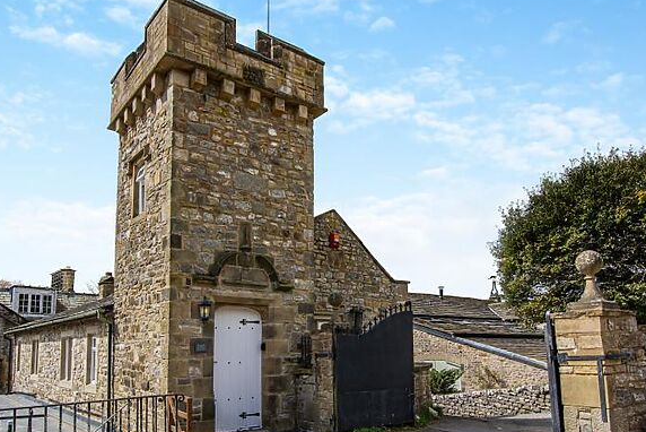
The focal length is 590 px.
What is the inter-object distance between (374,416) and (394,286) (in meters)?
5.18

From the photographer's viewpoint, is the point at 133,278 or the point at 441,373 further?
the point at 441,373

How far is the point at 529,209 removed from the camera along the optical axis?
19165 millimetres

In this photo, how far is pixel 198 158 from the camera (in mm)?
11081

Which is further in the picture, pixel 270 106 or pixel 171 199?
pixel 270 106

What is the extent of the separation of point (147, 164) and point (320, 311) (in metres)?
5.42

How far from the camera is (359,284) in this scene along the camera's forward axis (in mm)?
15238

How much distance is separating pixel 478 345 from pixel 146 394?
25.0ft

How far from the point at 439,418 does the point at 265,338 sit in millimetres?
4759

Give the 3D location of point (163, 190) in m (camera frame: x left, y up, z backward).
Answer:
(2.97, 0.47, -10.92)

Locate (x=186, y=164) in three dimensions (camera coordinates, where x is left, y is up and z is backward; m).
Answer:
(2.52, 0.95, -10.88)

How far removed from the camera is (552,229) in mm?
18205

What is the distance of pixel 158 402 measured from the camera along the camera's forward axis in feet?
33.4

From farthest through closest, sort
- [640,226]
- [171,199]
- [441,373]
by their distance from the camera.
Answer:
1. [441,373]
2. [640,226]
3. [171,199]

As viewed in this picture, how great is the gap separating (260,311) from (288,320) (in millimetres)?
630

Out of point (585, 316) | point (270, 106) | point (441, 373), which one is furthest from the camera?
point (441, 373)

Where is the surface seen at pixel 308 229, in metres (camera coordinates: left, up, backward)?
(0.31, -0.28, -12.73)

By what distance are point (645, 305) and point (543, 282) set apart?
9.94 ft

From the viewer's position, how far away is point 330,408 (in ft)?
35.4

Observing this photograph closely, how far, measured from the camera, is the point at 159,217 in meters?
11.0

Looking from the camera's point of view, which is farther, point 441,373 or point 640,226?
point 441,373

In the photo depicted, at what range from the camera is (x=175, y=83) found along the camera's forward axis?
36.1 ft

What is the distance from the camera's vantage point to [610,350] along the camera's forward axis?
7.38 meters
